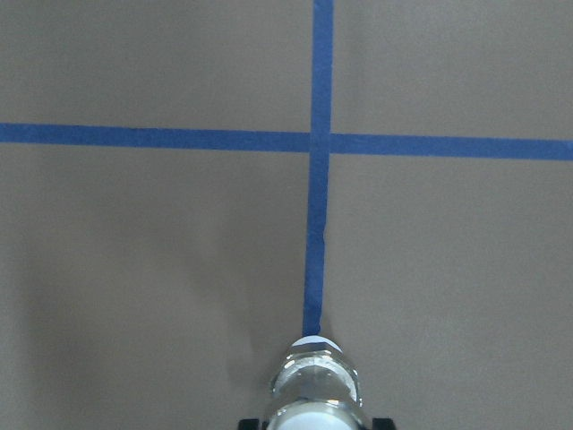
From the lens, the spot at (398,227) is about 0.21 m away.
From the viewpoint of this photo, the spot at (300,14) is 0.20 m away.
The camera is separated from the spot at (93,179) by 0.22 m.
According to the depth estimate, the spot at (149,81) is 0.21 m from the camera.
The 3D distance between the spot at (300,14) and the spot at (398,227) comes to 0.12 m.
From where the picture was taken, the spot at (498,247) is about 0.21 m away.
